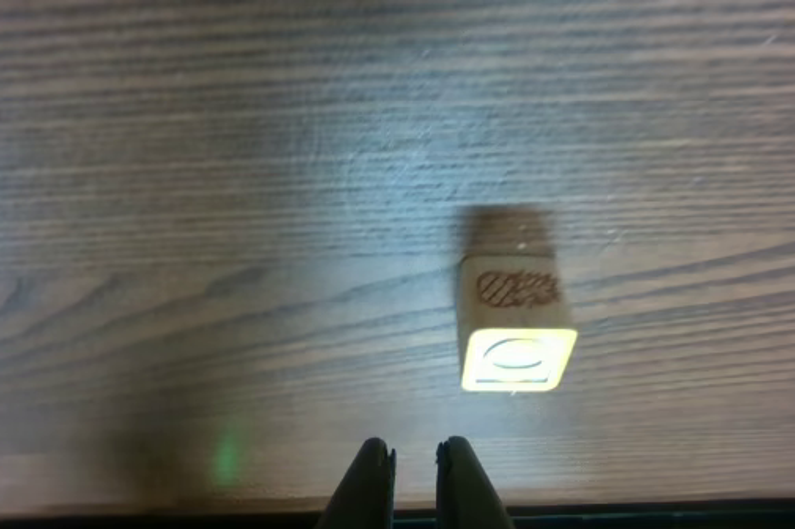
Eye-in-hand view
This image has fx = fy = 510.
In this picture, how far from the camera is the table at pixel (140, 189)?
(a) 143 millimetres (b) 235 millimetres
a

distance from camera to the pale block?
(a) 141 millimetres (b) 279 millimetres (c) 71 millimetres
a

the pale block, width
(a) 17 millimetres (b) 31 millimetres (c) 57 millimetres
b

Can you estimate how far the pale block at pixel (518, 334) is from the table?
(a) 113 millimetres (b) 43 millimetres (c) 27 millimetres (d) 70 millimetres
a

